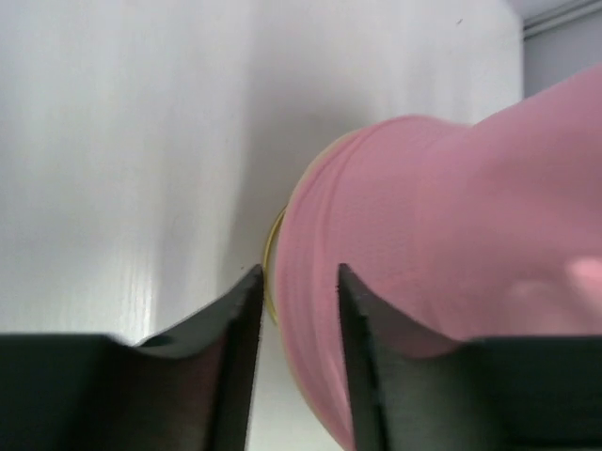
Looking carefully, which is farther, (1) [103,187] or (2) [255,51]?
(2) [255,51]

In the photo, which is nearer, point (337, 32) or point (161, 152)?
point (161, 152)

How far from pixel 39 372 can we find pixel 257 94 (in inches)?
10.92

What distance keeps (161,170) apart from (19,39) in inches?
3.69

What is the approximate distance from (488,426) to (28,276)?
0.722ft

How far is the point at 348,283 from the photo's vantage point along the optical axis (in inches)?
4.83

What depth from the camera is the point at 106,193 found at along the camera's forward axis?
8.35 inches

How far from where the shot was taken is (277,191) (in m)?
0.294

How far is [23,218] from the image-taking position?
0.186 meters

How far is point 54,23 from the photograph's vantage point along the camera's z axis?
0.647ft

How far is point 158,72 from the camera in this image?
0.234m

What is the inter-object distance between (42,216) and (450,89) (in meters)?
0.480

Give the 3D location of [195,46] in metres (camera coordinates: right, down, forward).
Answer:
(-0.075, -0.125, 0.251)

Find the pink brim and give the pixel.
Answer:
(423, 235)

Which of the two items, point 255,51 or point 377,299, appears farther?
point 255,51

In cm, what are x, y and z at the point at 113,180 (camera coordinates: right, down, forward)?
(-11.2, -2.8, 21.5)

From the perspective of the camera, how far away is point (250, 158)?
10.96 inches

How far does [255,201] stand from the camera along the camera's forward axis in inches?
11.02
